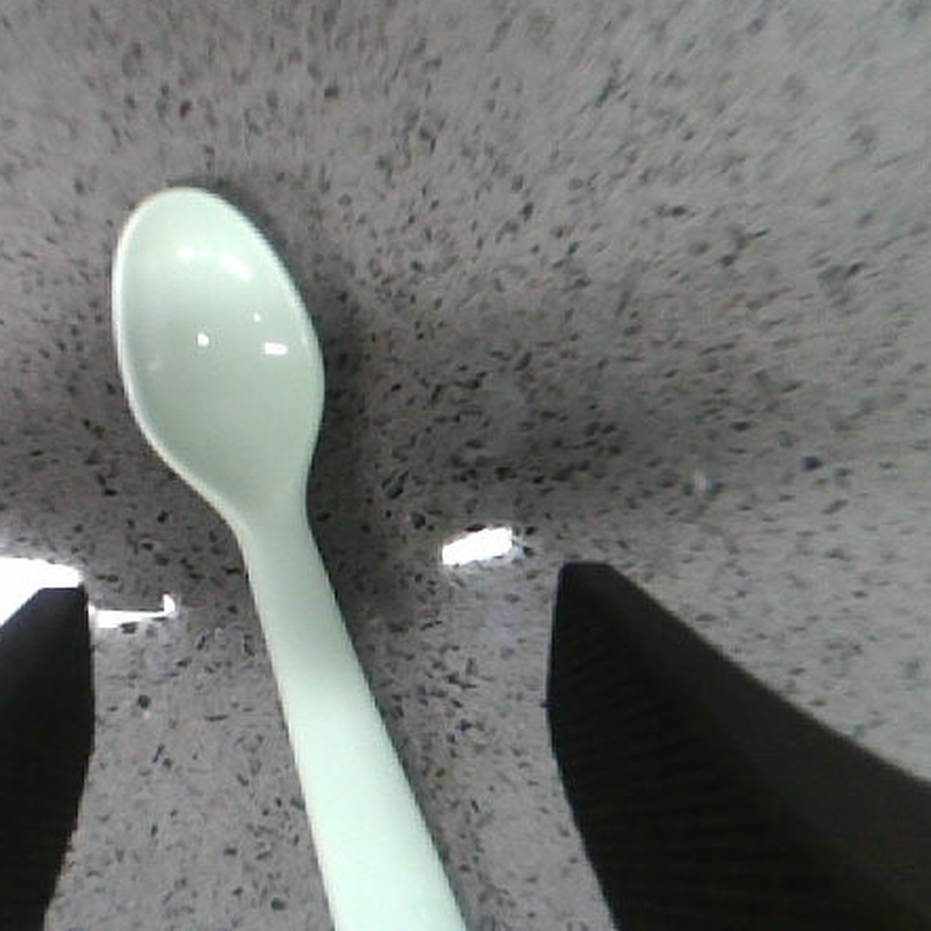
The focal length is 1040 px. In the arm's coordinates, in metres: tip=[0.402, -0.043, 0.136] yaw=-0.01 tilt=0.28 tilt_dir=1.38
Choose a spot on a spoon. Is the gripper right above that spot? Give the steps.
Spoon: pixel (226, 371)
Where the gripper would land: (293, 523)
Gap right in the image ≈ -0.012 m
Gap up in the image ≈ 0.025 m
Image right, in the arm's axes = (cos(yaw), sin(yaw)) = (cos(-0.01), sin(-0.01)) = (1.000, -0.010)
Image up, in the arm's axes = (-sin(yaw), cos(yaw)) = (0.010, 1.000)
Move = gap right * image right + gap up * image up = -0.012 * (1.000, -0.010) + 0.025 * (0.010, 1.000) = (-0.012, 0.025) m
Target = tip + move = (0.402, -0.043) + (-0.012, 0.025) = (0.390, -0.018) m
Length of the move = sqrt((-0.012)^2 + 0.025^2) = 0.028 m
Lined up (within 0.02 m)? 0.028 >= 0.02, so no
